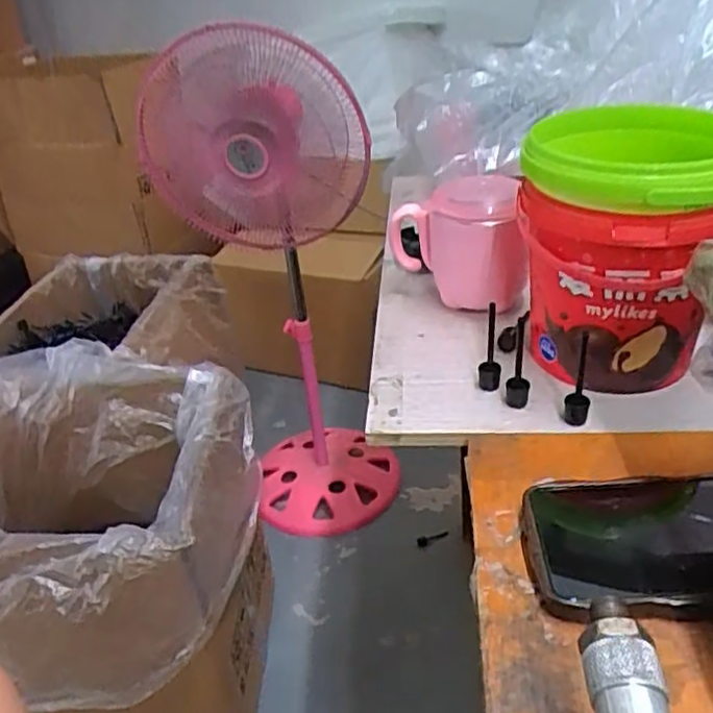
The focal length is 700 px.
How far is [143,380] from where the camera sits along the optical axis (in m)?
0.963

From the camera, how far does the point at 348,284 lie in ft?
4.909

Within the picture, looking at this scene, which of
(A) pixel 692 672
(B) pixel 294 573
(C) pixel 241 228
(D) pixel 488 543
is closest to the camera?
(A) pixel 692 672

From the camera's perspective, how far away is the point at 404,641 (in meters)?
1.114

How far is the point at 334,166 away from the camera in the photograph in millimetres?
1123

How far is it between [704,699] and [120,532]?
0.593 meters

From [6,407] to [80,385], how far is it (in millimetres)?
108

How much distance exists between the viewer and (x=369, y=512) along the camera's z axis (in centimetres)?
135.3

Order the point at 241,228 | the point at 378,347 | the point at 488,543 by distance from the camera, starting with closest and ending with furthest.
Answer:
the point at 488,543, the point at 378,347, the point at 241,228

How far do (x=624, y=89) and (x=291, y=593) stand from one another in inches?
38.24

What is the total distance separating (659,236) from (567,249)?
51mm

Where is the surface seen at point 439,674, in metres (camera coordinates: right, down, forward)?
(0.124, 0.477, 1.051)

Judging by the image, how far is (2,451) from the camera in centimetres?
102.2

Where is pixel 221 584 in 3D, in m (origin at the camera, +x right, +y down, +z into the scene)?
(-0.162, 0.273, 0.840)

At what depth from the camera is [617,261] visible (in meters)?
0.400

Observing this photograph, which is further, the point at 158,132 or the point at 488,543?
the point at 158,132

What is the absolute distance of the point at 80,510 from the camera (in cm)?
104.1

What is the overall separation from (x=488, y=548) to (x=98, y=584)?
49.1 centimetres

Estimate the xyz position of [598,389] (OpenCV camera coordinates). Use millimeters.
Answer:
(158, 21, 457)

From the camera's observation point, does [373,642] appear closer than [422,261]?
No

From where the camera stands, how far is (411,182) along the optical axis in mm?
828

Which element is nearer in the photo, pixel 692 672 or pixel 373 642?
pixel 692 672

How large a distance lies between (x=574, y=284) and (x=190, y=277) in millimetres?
978
